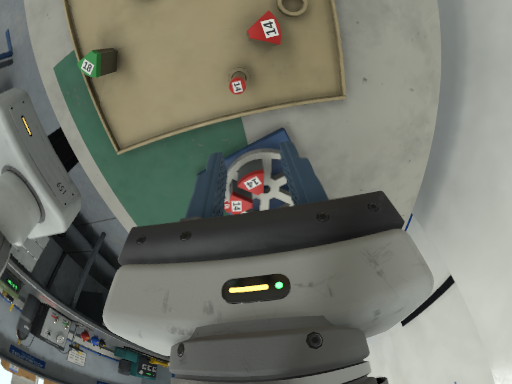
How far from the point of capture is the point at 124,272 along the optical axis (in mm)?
62

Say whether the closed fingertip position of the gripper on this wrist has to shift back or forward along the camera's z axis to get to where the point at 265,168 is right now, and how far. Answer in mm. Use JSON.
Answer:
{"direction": "forward", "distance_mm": 112}

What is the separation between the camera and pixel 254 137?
27.1cm

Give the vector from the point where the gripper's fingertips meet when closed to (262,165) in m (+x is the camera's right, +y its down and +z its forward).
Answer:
(0.010, -0.005, 0.090)

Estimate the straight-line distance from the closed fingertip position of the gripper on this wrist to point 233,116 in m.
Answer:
0.10

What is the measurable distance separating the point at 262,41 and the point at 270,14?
0.100 feet

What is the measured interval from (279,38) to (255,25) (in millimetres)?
25

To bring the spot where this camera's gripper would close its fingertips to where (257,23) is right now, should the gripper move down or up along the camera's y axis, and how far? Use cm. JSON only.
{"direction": "up", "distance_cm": 12.3}

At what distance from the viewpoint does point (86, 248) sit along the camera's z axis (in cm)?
145.9

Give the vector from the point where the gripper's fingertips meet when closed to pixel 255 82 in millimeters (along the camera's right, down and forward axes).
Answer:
(2, -100, 59)

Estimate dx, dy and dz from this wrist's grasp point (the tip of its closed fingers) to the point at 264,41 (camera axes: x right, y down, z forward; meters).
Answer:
(0.011, -0.115, 0.000)

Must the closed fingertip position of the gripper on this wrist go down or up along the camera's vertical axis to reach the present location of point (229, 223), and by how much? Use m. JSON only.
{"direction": "down", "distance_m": 0.038}

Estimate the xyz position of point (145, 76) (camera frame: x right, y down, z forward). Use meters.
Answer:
(-0.133, -0.139, 0.202)

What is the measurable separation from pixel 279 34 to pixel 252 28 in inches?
0.98

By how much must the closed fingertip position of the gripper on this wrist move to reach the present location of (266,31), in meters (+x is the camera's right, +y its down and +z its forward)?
(0.012, -0.117, -0.012)

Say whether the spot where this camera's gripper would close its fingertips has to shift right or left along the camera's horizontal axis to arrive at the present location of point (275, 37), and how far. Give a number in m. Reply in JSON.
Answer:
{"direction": "right", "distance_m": 0.020}

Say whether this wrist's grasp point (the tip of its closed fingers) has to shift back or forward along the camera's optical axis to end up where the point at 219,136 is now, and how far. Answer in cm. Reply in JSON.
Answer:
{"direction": "forward", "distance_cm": 10.5}

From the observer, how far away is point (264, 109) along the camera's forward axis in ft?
0.77

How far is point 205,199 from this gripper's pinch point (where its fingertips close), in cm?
6.5

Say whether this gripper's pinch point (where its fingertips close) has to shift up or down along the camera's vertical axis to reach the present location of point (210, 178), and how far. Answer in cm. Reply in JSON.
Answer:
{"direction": "down", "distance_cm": 1.8}
